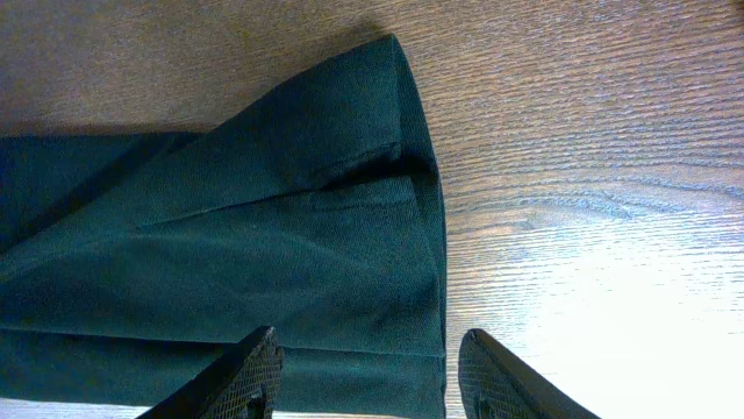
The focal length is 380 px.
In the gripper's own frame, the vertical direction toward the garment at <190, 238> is down.
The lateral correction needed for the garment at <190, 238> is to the left.
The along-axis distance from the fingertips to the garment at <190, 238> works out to 4.1 in.
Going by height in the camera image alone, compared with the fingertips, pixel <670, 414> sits lower.
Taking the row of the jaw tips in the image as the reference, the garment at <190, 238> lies above it.
